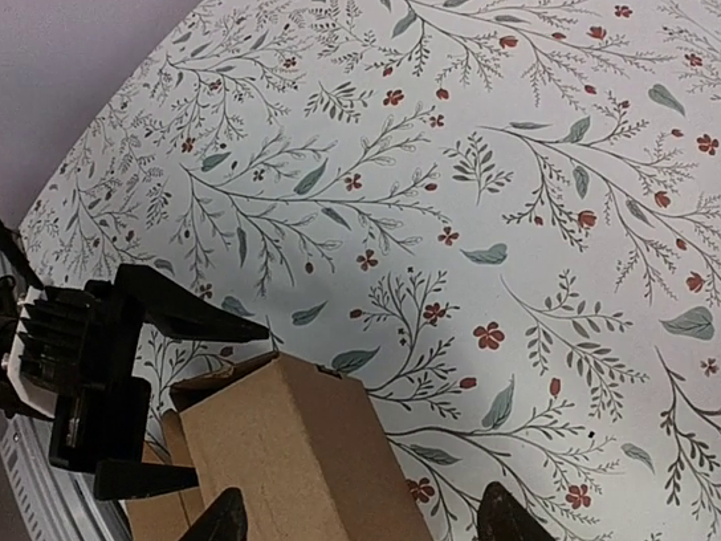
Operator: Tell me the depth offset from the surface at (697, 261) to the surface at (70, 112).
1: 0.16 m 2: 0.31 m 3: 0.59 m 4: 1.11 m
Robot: 2
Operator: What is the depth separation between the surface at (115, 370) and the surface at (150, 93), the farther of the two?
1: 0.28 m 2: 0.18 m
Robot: 1
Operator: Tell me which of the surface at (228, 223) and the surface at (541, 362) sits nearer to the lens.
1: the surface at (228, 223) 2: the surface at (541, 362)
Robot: 2
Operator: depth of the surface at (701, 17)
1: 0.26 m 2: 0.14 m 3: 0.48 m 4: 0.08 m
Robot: 1
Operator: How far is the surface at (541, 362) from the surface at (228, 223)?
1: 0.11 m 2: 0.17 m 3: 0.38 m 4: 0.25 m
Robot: 4
